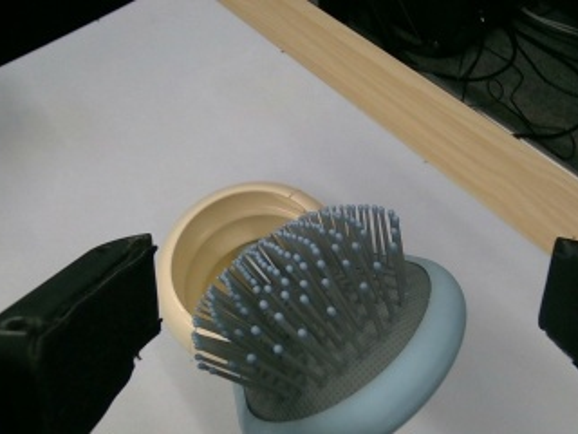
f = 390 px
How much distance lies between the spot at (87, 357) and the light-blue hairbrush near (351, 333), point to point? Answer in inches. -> 2.4
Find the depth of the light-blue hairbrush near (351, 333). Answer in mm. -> 100
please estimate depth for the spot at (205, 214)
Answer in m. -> 0.219
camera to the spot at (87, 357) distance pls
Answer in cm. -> 6.5
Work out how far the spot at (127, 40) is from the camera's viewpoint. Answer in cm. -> 45.8
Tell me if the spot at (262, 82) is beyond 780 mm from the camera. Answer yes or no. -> no
